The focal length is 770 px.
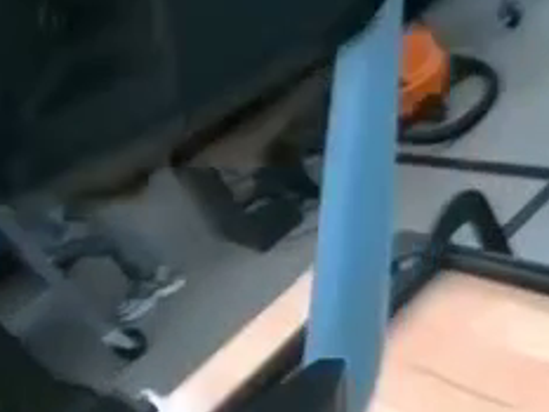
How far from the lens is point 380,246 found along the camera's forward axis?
0.120 metres

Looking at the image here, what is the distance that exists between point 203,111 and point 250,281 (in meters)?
2.851

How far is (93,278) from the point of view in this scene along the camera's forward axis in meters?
3.625

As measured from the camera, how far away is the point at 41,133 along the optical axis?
5.49 inches

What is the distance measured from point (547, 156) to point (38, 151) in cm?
267.7

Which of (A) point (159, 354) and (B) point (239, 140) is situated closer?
(B) point (239, 140)

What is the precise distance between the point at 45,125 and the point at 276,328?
2.309 ft

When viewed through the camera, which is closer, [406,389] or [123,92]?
[123,92]

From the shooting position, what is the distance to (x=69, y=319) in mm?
3245

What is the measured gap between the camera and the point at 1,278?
10.802 ft

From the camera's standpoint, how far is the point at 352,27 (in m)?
0.112

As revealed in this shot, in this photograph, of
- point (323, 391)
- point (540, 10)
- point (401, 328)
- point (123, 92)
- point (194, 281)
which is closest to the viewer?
point (323, 391)

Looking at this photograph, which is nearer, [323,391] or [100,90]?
[323,391]

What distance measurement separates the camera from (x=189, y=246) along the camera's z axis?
3.559 metres

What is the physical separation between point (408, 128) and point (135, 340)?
1.426m

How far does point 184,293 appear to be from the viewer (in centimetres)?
316.3

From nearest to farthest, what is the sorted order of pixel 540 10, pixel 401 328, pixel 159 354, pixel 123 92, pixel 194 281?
pixel 123 92 < pixel 401 328 < pixel 159 354 < pixel 194 281 < pixel 540 10

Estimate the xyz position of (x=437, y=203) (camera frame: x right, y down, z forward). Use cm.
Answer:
(59.6, -0.9, 274.5)

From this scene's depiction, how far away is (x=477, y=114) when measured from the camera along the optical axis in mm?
3183

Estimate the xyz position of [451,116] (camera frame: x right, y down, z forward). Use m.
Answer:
(0.770, -0.390, 3.271)

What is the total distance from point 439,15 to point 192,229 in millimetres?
2100

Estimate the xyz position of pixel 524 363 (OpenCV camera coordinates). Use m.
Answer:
(0.203, 0.128, 0.592)
